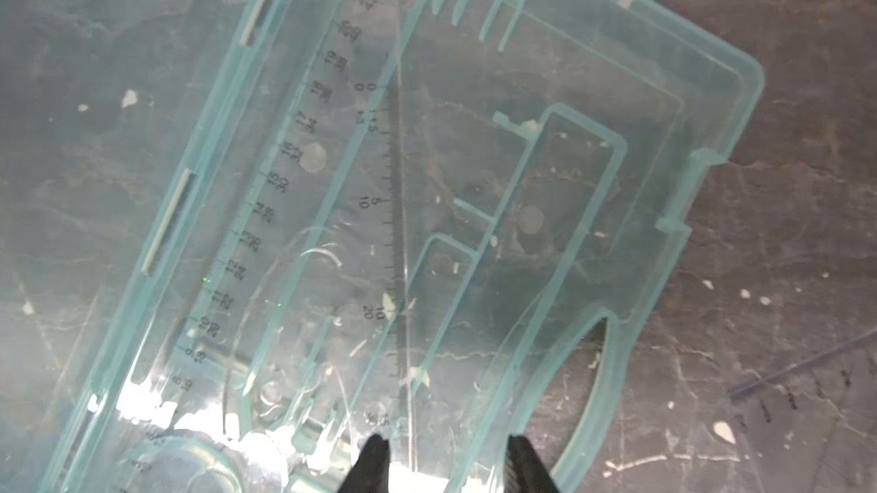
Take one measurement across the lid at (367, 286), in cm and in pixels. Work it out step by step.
Actual span ≈ 17.1 cm
Opposite edges: (165, 195), (616, 400)
Apparent span = √((616 − 165)² + (400 − 195)²) = 495 px
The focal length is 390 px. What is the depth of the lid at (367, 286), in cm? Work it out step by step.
Depth = focal length × actual span / apparent span = 390 × 17.1 / 495 = 13.5 cm
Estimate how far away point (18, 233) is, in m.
0.136
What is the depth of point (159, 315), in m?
0.137
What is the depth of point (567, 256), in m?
0.137
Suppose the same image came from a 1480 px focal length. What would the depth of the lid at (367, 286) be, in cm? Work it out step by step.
Depth = focal length × actual span / apparent span = 1480 × 17.1 / 495 = 51.1 cm
